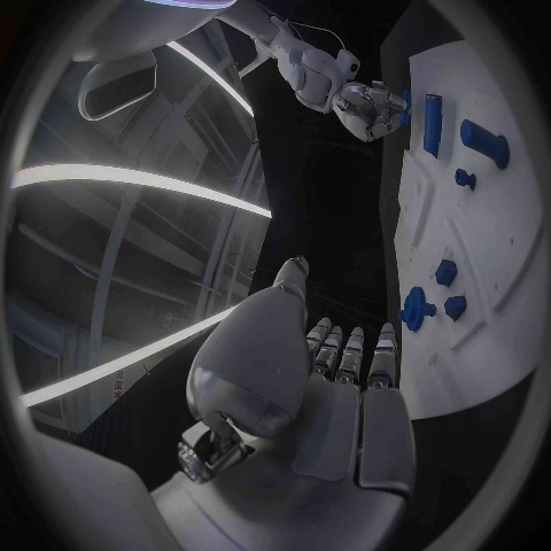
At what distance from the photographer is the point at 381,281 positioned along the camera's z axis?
0.926m

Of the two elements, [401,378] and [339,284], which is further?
[339,284]

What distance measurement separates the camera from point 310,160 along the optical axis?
1284 mm

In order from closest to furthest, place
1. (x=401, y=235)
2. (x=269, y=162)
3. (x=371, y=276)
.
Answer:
1. (x=401, y=235)
2. (x=371, y=276)
3. (x=269, y=162)

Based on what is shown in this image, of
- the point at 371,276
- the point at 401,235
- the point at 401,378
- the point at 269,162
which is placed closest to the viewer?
the point at 401,378

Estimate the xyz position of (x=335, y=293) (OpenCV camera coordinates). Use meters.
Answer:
(0.426, 0.102, 1.096)

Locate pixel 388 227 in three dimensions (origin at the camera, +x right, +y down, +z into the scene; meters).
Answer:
(0.372, -0.130, 0.434)

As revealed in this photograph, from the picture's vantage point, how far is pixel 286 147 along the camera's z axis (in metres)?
1.373

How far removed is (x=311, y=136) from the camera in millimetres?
1153

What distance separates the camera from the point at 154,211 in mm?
1625

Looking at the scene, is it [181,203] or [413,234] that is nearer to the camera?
[413,234]

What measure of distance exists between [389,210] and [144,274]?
8.475 feet

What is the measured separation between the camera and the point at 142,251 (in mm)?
1624

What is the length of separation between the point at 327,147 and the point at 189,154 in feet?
7.350

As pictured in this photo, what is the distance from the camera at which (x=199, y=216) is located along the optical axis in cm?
219.9

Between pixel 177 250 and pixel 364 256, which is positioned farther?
pixel 177 250

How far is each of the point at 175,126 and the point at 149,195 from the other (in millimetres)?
1056

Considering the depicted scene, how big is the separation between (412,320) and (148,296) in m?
2.637

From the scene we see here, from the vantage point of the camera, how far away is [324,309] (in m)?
1.056

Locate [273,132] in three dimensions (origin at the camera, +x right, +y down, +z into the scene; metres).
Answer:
(-0.045, -1.204, 1.359)

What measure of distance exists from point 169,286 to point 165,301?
197mm

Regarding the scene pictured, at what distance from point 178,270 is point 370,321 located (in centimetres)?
246.4

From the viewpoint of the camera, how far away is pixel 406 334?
0.217m
